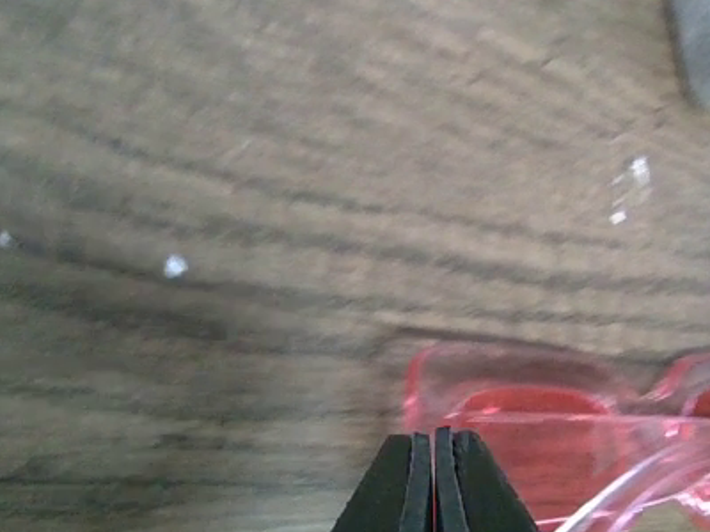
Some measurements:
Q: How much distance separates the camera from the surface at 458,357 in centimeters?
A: 14.1 centimeters
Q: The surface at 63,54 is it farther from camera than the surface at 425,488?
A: yes
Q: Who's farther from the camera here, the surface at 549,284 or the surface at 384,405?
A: the surface at 549,284
